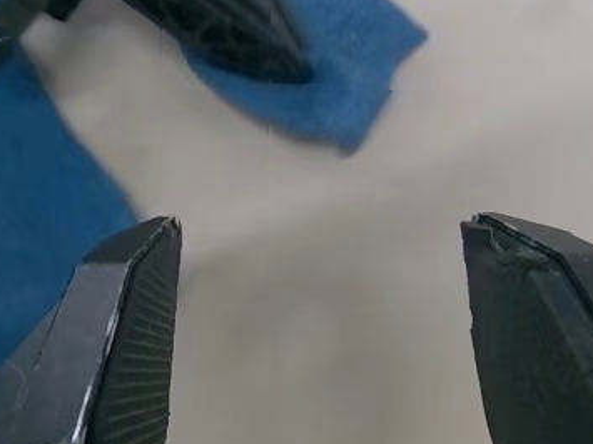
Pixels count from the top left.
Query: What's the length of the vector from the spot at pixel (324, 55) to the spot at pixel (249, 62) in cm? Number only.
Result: 3.0
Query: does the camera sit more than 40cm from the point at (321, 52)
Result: no
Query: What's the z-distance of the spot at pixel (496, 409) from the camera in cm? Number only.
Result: 8.9
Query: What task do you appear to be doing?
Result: Possibly handling blue cloth
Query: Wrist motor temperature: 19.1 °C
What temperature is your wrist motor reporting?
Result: The wrist motor is reporting 19.1 °C.
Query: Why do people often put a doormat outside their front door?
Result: It lets people wipe dirt and water off their shoes before they come inside.
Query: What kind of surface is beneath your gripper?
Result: It is a plain, pale off-white surface.
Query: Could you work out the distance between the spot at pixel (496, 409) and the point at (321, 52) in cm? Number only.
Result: 15.4
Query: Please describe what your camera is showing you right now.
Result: My two dark gripper fingers are open at the lower left and lower right, with nothing between them but a pale, blurry surface. Blue cloth-like material lies at the left edge and near the top, and a dark, elongated object reaches over the upper piece.
